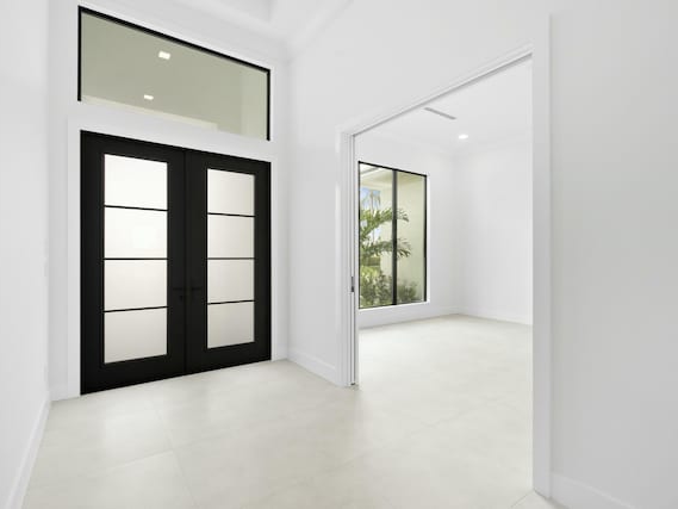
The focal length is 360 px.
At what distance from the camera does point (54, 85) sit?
121 inches

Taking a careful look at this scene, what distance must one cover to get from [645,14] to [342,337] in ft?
9.40

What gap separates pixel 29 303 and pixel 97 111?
1854 mm

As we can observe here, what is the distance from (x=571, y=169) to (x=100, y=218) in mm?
3583

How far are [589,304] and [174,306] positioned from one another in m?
3.42

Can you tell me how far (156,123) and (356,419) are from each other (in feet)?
10.4

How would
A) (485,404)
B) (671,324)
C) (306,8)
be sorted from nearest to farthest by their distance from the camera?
(671,324), (485,404), (306,8)

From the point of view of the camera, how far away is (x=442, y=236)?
6.95m

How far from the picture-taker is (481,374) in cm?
356

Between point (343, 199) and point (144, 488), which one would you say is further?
point (343, 199)

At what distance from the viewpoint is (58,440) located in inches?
94.2

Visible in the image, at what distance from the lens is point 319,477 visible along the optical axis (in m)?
1.96

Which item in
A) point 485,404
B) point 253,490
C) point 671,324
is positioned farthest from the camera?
point 485,404

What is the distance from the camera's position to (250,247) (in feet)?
13.2

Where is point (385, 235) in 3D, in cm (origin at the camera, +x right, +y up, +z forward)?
(87, 35, 662)

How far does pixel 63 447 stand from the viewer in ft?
7.56

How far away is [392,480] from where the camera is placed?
1918 mm

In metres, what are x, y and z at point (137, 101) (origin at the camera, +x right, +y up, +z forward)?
(-1.88, 1.43, 3.46)

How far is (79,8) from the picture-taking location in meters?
3.19

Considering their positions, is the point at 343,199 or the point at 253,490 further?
the point at 343,199

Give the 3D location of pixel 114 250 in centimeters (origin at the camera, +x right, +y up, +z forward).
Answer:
(-202, 3, 336)

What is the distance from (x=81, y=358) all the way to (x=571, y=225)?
149 inches

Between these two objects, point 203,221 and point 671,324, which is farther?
point 203,221
